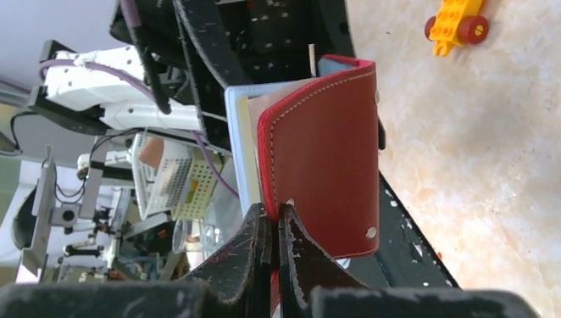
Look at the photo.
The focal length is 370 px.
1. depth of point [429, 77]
41.2 cm
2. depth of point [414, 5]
45.4 cm
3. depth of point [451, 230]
35.1 cm
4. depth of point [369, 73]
15.9 cm
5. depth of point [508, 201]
30.7 cm
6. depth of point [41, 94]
45.4 cm
